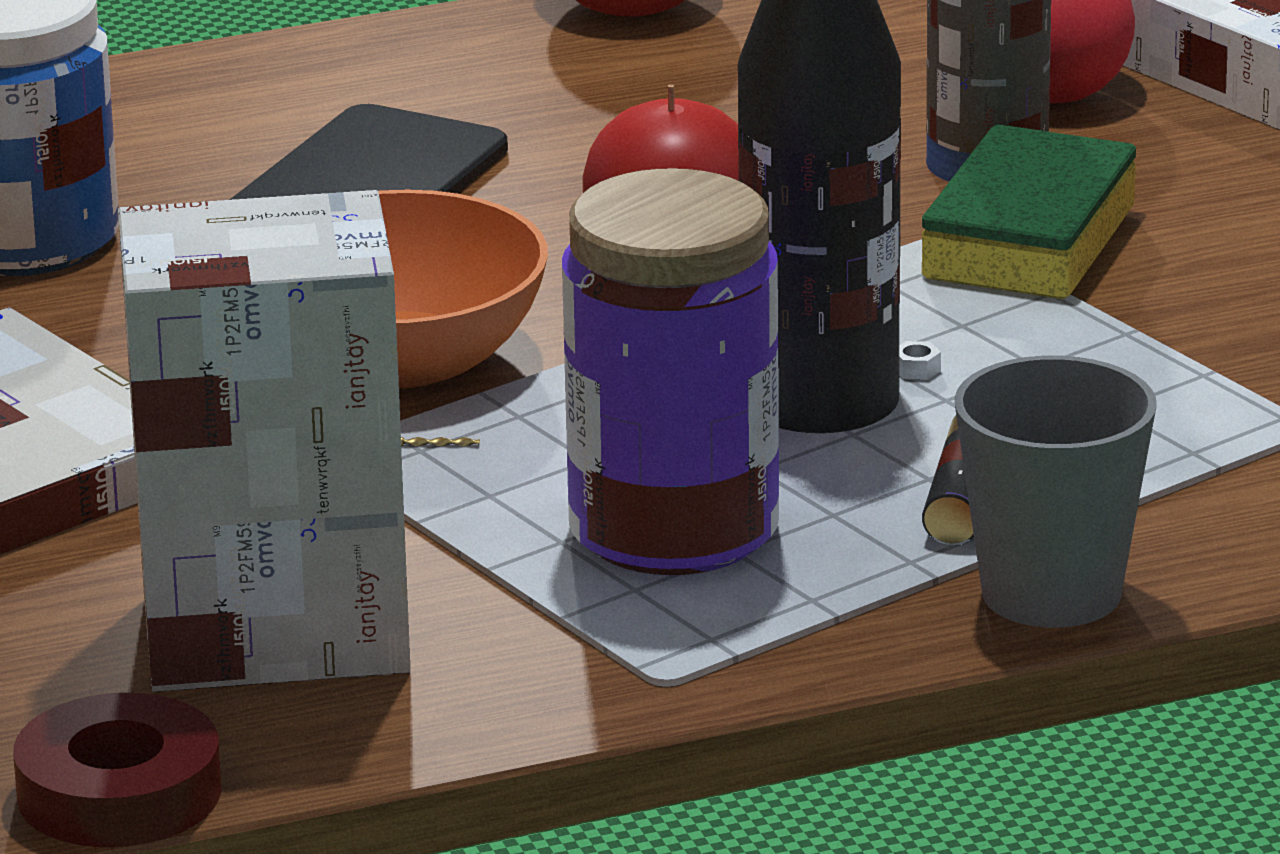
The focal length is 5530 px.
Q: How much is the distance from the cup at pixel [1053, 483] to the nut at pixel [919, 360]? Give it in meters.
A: Roughly 0.20 m in a straight line.
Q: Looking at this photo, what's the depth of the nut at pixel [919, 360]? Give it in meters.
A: Close to 2.10 m.
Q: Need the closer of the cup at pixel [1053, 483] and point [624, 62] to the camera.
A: Looks like the cup at pixel [1053, 483].
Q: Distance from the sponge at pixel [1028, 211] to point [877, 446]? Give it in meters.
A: 0.16 m
